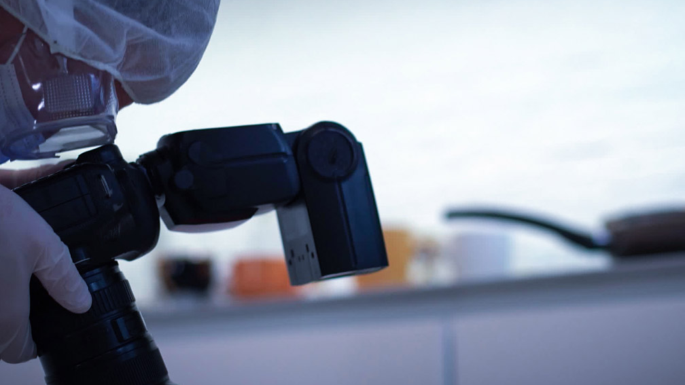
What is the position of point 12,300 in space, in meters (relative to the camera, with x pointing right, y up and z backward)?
(-0.20, -0.07, -0.66)

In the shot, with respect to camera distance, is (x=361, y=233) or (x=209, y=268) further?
(x=209, y=268)

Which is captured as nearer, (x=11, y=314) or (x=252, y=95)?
(x=11, y=314)

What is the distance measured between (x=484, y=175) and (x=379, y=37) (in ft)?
1.18

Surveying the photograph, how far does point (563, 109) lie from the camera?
1.94 metres

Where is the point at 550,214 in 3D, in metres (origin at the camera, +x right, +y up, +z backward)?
(0.38, -0.04, -1.93)

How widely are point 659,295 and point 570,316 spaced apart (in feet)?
0.38

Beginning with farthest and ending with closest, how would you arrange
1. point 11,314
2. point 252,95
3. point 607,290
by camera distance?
point 252,95, point 607,290, point 11,314

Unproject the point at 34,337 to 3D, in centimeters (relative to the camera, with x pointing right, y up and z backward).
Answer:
(-20, -9, -69)

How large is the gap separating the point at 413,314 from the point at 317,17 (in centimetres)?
85

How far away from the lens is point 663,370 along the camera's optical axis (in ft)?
4.30

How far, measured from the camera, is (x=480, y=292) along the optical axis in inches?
57.8

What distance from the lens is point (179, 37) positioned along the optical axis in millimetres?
744

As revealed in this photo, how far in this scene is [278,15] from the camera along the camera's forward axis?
85.4 inches

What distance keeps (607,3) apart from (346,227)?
1.38m

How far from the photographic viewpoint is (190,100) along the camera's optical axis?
86 centimetres

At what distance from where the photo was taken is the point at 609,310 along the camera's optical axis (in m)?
1.36

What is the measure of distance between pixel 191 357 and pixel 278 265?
0.26 metres

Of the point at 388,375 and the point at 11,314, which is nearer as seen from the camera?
the point at 11,314

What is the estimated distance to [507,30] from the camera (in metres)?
2.00

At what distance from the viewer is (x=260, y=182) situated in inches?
27.1

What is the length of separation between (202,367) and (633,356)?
644 millimetres

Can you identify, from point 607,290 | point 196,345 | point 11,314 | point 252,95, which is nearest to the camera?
point 11,314
